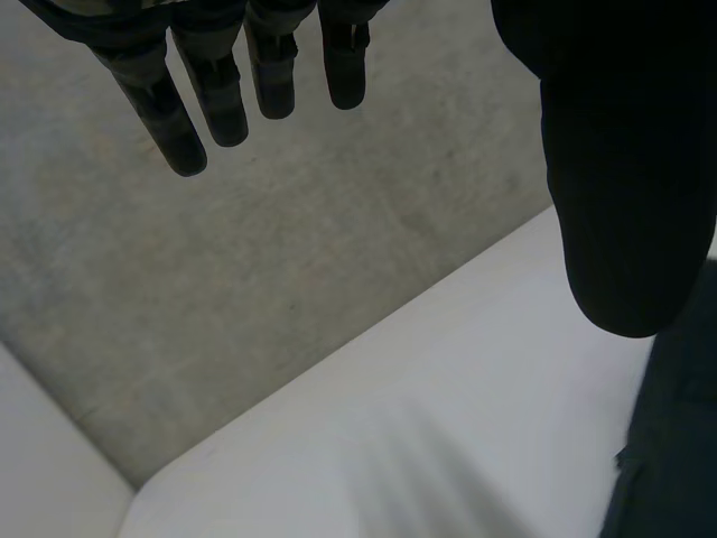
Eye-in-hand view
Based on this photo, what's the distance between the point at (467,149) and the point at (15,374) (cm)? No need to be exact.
Just about 73 centimetres.

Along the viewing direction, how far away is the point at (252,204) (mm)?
The point at (252,204) sits about 653 millimetres away.

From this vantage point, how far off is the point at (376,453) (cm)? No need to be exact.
About 42 centimetres from the camera.

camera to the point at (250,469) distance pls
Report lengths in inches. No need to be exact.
It's roughly 21 inches from the lens.

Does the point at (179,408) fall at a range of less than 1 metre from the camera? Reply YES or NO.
YES

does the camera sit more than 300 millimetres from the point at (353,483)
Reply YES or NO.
YES

